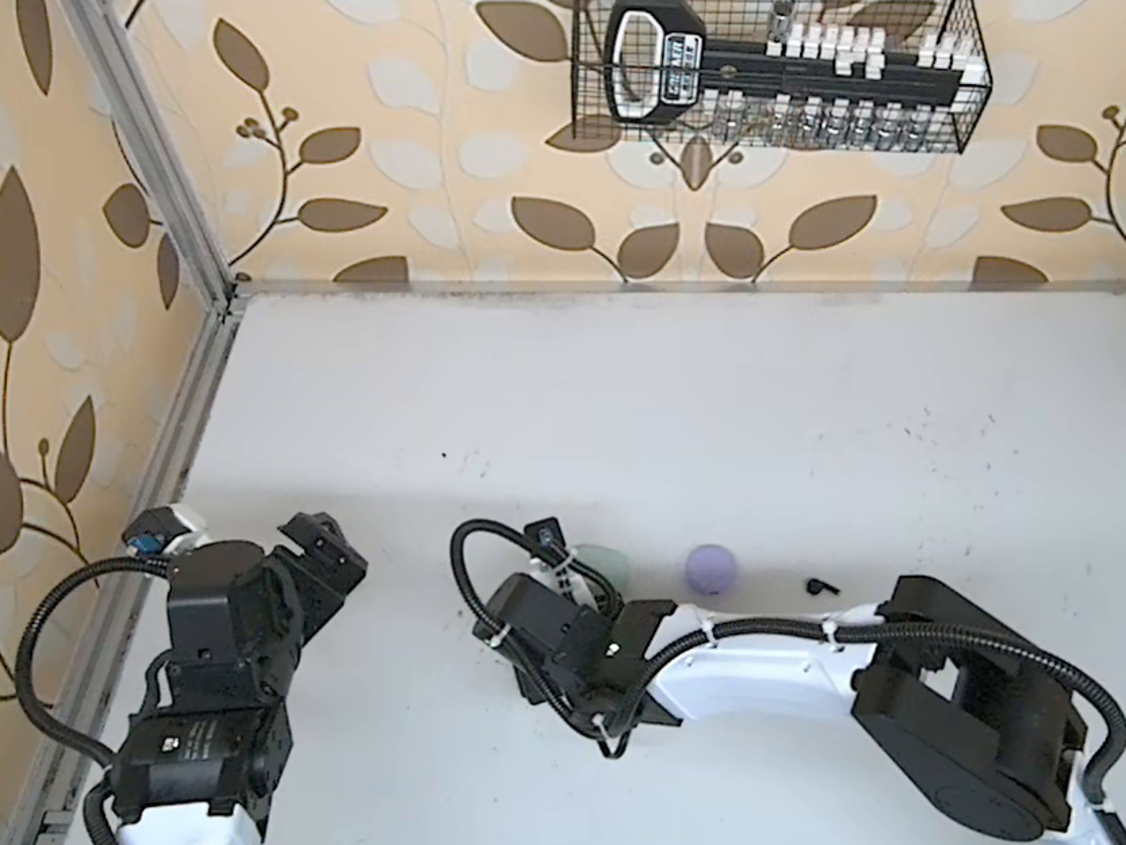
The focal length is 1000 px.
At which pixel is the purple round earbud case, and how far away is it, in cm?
(709, 569), 97.3 cm
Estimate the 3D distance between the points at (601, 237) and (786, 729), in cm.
74.2
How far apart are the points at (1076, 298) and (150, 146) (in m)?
1.09
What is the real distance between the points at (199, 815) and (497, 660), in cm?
24.0
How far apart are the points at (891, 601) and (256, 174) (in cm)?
88.9
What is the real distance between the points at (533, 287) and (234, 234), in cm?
36.9
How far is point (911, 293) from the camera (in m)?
1.23
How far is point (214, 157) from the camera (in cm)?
113.3
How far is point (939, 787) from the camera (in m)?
0.51
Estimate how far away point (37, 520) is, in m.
0.91
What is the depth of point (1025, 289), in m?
1.25
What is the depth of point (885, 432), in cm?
108.9
